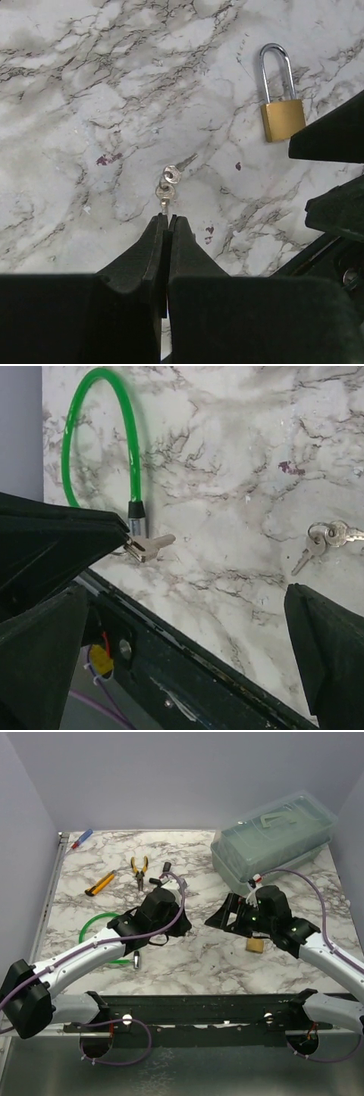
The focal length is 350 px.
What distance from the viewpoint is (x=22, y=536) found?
18.3cm

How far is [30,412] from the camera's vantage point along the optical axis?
2.214 feet

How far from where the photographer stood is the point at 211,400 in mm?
334

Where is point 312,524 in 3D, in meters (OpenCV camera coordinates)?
(0.101, -0.018, 0.265)

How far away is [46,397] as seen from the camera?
61.6 cm

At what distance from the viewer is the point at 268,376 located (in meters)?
0.28

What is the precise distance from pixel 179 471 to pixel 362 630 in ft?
1.03

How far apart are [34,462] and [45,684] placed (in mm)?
681

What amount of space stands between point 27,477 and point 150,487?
0.40 meters

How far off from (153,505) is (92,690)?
38.1cm

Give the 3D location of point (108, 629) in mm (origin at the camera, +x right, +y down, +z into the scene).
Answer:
(-111, 124, 537)

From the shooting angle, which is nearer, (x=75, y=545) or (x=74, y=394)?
(x=75, y=545)

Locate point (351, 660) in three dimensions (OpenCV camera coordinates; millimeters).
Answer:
(43, 29, 87)

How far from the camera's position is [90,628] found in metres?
0.54

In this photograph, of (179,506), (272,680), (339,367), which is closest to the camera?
(339,367)

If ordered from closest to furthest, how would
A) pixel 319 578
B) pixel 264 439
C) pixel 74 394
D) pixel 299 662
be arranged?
pixel 299 662 < pixel 319 578 < pixel 264 439 < pixel 74 394

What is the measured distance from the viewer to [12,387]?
0.64 metres

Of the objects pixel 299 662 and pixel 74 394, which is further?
pixel 74 394

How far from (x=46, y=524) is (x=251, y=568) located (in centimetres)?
19.5

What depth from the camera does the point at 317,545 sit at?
0.880 ft

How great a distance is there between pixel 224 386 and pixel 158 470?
0.13 m

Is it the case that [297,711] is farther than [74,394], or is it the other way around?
[74,394]

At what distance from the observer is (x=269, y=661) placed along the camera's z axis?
0.32 m
